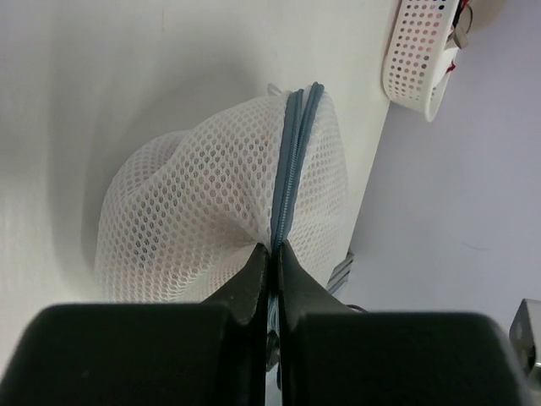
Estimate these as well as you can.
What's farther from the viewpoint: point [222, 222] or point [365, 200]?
Point [365, 200].
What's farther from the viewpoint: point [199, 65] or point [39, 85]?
Point [199, 65].
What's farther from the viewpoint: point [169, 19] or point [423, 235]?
Point [423, 235].
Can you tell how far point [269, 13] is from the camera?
9.9in.
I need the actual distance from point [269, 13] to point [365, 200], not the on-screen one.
23.4in.
